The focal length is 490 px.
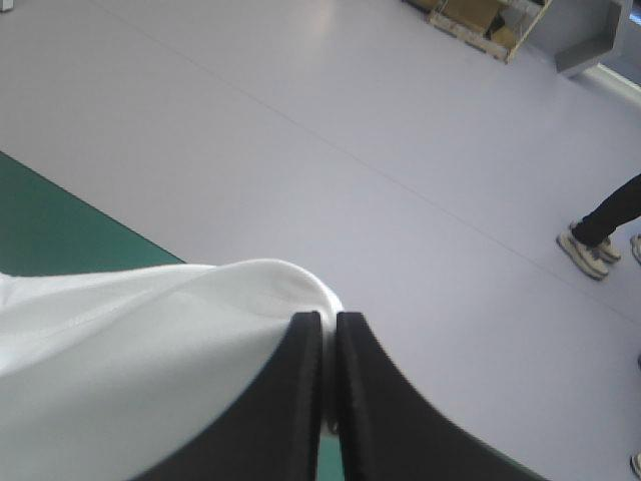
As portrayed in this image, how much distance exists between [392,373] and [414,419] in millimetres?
14

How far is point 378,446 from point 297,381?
0.023 metres

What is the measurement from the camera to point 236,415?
0.077 m

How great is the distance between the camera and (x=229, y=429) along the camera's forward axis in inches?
2.85

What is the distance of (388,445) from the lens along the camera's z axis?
0.067 metres

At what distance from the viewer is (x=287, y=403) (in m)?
0.079

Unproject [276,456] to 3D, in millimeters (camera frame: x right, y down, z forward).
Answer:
(-5, 31, 64)

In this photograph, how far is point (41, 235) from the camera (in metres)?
0.555

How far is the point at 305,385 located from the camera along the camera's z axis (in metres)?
0.086

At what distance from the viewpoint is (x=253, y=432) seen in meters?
0.071

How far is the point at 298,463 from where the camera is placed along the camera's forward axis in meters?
0.064

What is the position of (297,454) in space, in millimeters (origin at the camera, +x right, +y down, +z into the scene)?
(-3, 31, 65)

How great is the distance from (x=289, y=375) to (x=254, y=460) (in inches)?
1.00

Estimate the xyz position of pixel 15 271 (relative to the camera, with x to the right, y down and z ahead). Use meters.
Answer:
(-0.312, 0.055, 0.514)

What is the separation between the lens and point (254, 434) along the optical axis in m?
0.070
